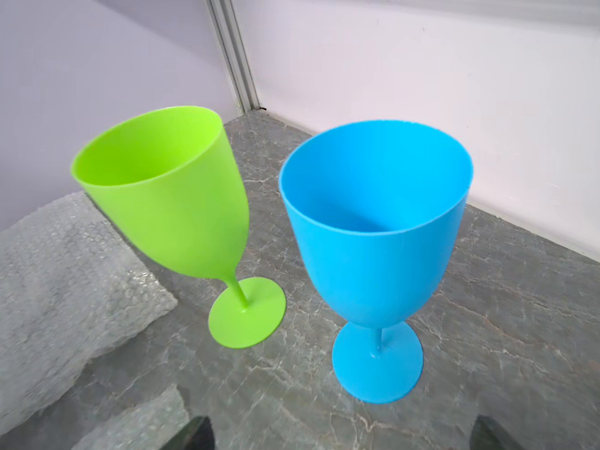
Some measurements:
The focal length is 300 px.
**Question:** To move the green goblet near (179, 207) toward the middle of the image, do I slide it right or left?
**Answer:** Right.

**Question:** In the camera's view, which way would the green goblet near (179, 207) need to slide to line up with the blue goblet near (376, 243): right or left?
**Answer:** Right.

